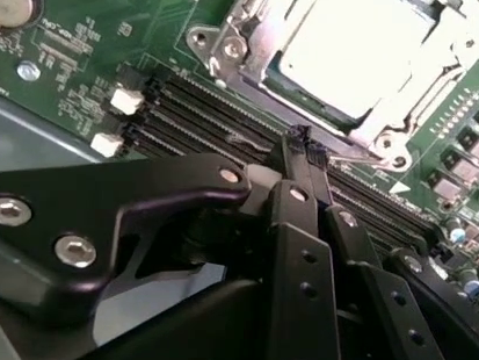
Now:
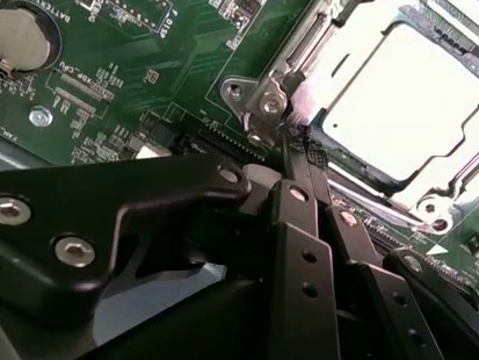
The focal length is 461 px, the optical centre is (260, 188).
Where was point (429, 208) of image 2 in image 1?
[386, 144]
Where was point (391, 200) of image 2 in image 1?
[350, 138]
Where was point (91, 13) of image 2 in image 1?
out of view
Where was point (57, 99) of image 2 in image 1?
[42, 54]
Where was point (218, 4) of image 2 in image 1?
out of view
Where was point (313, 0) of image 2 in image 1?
out of view
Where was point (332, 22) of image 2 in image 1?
out of view
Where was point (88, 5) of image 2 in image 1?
out of view
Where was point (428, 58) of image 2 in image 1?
out of view
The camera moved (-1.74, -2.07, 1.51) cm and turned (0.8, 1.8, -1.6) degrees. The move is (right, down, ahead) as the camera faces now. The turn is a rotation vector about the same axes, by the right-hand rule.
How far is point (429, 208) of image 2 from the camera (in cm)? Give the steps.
In image 1: (386, 144)
Lens distortion: small
Corrected for the turn = (386, 144) rotated by (-0.8, -1.8, 1.6) degrees = (372, 154)
Parallax in x = 372 - 429 = -57 px
Pixels from centre = 372 - 260 = 112 px
Depth = (focal length * move right - pixels from centre * move ahead) / parallax = (461 * (-1.74) - 112 * 1.51) / (-57) = (-802.14 - 169.12) / (-57) = -971.26 / (-57) = 17.0 cm
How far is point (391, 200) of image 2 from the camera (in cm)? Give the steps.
In image 1: (350, 138)
Lens distortion: small
Corrected for the turn = (350, 138) rotated by (-0.8, -1.8, 1.6) degrees = (336, 147)
Parallax in x = 336 - 391 = -55 px
Pixels from centre = 336 - 260 = 76 px
Depth = (focal length * move right - pixels from centre * move ahead) / parallax = (461 * (-1.74) - 76 * 1.51) / (-55) = (-802.14 - 114.76) / (-55) = -916.9 / (-55) = 16.7 cm
